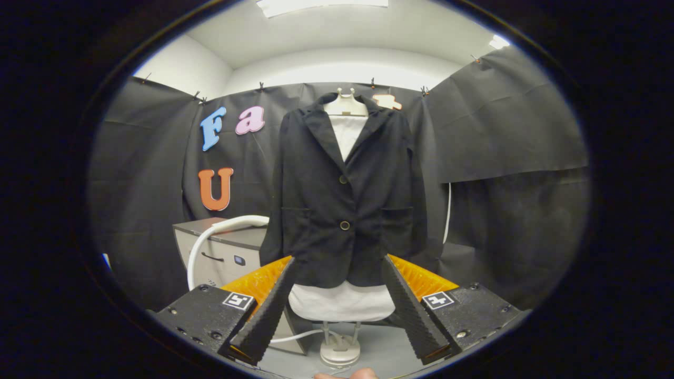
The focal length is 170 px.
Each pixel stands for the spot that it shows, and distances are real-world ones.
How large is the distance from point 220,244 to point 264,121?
827mm

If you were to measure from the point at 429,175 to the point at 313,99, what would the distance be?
85.4cm

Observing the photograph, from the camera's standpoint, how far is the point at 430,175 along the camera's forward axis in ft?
2.800

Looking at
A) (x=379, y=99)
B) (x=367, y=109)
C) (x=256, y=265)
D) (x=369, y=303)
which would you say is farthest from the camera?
(x=379, y=99)

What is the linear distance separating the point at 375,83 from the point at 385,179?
931mm

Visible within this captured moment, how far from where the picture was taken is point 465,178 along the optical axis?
0.655 m

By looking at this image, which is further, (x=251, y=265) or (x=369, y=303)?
(x=251, y=265)

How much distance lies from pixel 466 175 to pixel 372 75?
968 millimetres

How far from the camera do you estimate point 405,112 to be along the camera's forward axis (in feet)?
2.873

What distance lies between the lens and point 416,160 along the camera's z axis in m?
0.436

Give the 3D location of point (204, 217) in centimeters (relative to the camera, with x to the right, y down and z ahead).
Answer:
(-92.1, 19.3, 84.2)

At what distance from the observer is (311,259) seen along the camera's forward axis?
1.234ft

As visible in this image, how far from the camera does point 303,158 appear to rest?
418mm

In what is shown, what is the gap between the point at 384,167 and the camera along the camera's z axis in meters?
0.416

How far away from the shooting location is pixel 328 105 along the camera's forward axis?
1.568ft

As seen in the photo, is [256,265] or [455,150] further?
[455,150]

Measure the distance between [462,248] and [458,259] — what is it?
73 millimetres

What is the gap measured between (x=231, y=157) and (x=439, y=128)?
1.246 m

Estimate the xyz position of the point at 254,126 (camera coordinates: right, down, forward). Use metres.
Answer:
(-0.541, -0.466, 0.867)

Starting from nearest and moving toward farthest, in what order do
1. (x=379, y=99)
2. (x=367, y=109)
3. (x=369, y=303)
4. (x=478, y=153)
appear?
1. (x=369, y=303)
2. (x=367, y=109)
3. (x=478, y=153)
4. (x=379, y=99)

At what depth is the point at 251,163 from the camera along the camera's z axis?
2.853 feet

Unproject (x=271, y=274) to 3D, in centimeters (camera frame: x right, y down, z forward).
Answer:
(-5.3, 7.2, 10.6)

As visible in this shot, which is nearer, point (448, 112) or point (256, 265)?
point (256, 265)
